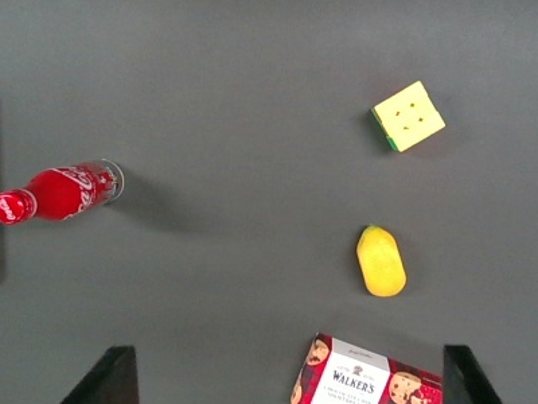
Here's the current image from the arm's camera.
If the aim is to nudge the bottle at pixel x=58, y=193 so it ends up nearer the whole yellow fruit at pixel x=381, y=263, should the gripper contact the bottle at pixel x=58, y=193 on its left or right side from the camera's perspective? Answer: left
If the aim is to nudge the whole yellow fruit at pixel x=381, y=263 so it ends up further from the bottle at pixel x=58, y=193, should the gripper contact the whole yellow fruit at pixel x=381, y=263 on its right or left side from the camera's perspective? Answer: left
